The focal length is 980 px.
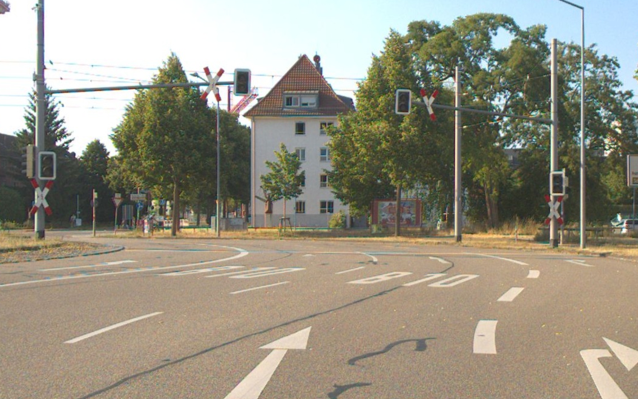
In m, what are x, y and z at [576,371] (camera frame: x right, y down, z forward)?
(2.50, 1.59, 9.38)

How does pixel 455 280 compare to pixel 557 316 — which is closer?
pixel 557 316

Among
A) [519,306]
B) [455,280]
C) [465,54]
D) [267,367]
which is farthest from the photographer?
[465,54]

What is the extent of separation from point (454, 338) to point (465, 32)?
50.3 metres

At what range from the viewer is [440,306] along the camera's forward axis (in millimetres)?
15248

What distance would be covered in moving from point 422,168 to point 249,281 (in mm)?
35488

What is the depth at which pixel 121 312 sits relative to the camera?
13970 millimetres

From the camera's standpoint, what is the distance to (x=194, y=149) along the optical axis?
6716 centimetres

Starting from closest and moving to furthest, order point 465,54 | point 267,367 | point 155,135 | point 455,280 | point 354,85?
1. point 267,367
2. point 455,280
3. point 354,85
4. point 465,54
5. point 155,135

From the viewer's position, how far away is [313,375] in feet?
29.8

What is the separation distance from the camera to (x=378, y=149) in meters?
55.2

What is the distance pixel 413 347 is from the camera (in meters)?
10.8

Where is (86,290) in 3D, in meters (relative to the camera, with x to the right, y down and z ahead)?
(-4.03, 1.51, 17.18)

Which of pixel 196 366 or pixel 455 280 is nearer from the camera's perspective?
pixel 196 366

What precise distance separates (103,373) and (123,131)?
196 feet

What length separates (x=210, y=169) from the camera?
67.2 meters

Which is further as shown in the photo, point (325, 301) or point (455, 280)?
point (455, 280)

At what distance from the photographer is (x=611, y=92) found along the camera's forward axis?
6997 cm

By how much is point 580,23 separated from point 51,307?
30437mm

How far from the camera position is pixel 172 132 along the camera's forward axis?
67.7 meters

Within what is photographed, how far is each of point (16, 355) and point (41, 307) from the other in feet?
14.8

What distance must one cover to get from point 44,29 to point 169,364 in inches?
1154

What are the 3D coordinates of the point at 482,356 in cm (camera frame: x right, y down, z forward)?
(171, 157, 1016)
